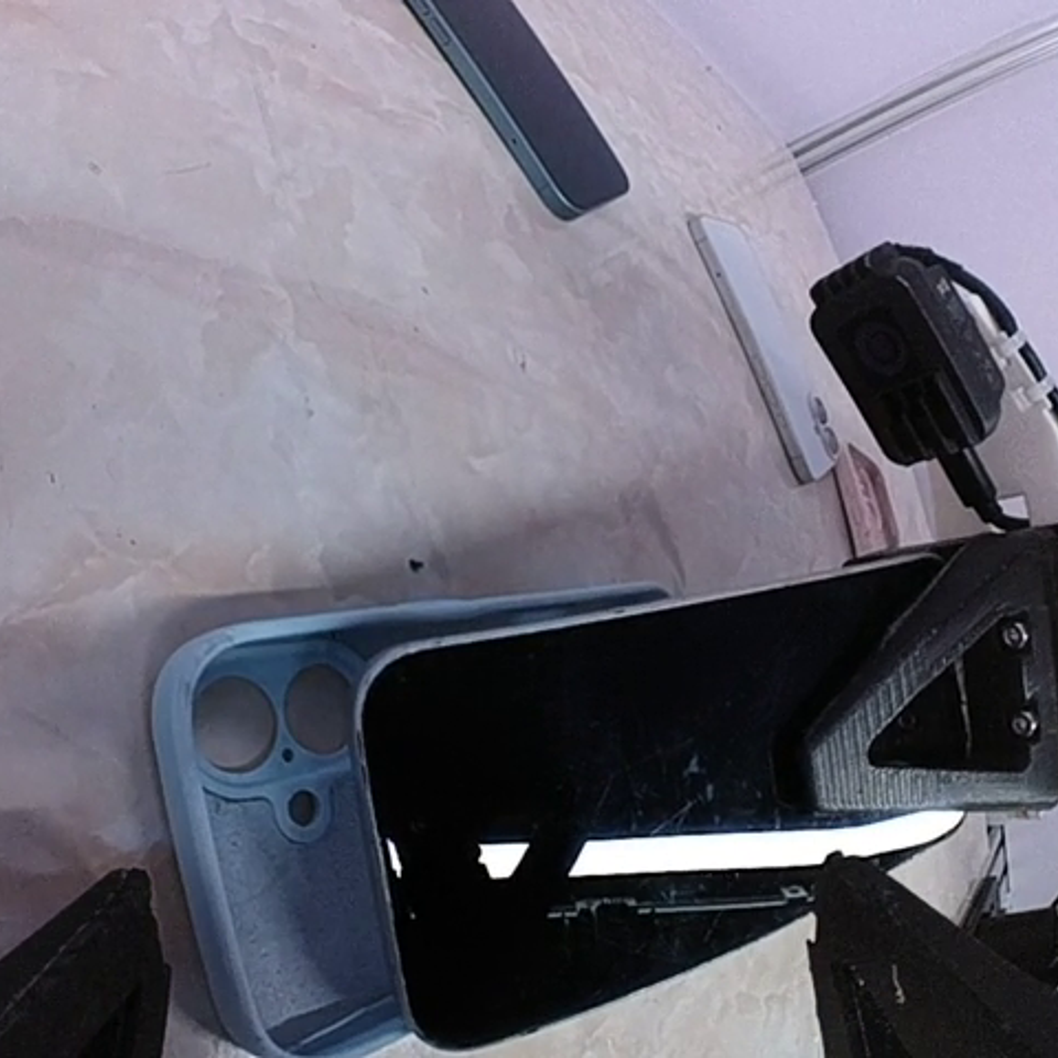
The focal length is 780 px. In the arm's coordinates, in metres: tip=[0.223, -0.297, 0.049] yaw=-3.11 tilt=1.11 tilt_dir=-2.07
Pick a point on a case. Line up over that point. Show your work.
Case: at (243, 884)
Going straight down, the gripper lands at: (392, 910)
Error right in the image ≈ -0.012 m
Error up in the image ≈ 0.002 m
Image right, in the arm's axes = (cos(yaw), sin(yaw)) = (cos(-3.11), sin(-3.11)) = (-1.000, -0.032)
Image up, in the arm's axes = (-sin(yaw), cos(yaw)) = (0.032, -1.000)
Move = error right × image right + error up × image up = -0.012 × (-1.000, -0.032) + 0.002 × (0.032, -1.000) = (0.012, -0.002) m
New position = tip + move = (0.223, -0.297) + (0.012, -0.002) = (0.235, -0.299) m
Distance to move = √(0.012² + (-0.002)²) = 0.012 m
Lined up already (within 0.02 m)? 0.012 < 0.02, so yes
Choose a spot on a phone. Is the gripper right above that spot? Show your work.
Phone: at (651, 752)
Going straight down, the gripper lands at: (392, 910)
Error right in the image ≈ 0.038 m
Error up in the image ≈ 0.025 m
Image right, in the arm's axes = (cos(yaw), sin(yaw)) = (cos(-3.11), sin(-3.11)) = (-1.000, -0.032)
Image up, in the arm's axes = (-sin(yaw), cos(yaw)) = (0.032, -1.000)
Move = error right × image right + error up × image up = 0.038 × (-1.000, -0.032) + 0.025 × (0.032, -1.000) = (-0.037, -0.026) m
New position = tip + move = (0.223, -0.297) + (-0.037, -0.026) = (0.186, -0.323) m
Distance to move = √((-0.037)² + (-0.026)²) = 0.045 m
Lined up (within 0.02 m)? 0.045 ≥ 0.02, so no
